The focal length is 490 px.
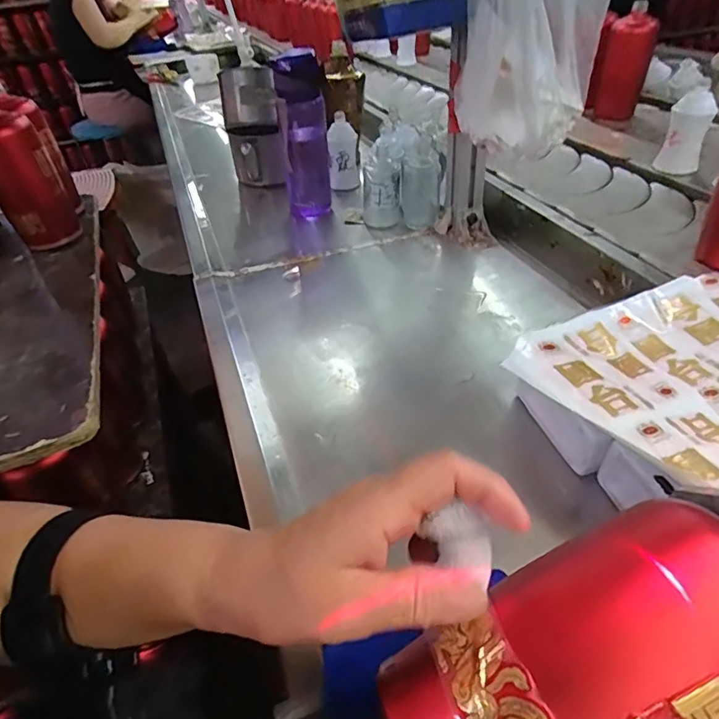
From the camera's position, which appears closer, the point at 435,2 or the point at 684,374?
the point at 684,374

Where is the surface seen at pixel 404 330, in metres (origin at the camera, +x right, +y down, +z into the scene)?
(0.072, -0.046, 0.789)

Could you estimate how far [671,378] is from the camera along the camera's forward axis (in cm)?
39.8

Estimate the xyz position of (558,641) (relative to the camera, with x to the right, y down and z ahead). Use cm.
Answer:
(8.1, 11.4, 20.0)

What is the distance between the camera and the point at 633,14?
87.1 cm

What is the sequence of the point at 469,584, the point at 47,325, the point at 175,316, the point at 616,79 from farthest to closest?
the point at 175,316 > the point at 616,79 > the point at 47,325 > the point at 469,584

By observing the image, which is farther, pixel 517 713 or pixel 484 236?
pixel 484 236

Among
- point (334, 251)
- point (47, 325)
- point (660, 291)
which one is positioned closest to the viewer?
point (660, 291)

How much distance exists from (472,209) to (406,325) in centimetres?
20.0

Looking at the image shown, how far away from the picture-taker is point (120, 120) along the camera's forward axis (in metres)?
2.04

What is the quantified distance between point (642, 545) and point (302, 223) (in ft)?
2.23

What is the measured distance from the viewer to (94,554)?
0.796 ft

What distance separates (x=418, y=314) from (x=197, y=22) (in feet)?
6.99

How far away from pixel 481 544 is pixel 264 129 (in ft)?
2.64

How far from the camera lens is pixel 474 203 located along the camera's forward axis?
27.45 inches

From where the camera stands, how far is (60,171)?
701 millimetres

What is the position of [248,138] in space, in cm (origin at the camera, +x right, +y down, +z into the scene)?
(-18.7, -37.1, 82.4)

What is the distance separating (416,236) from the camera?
2.404 ft

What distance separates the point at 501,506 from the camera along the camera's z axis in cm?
21.2

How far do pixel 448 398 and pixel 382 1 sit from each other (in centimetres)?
39.1

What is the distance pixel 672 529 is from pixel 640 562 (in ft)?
0.07

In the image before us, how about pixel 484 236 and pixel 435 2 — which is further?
pixel 484 236

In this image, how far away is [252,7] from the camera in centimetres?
202.6
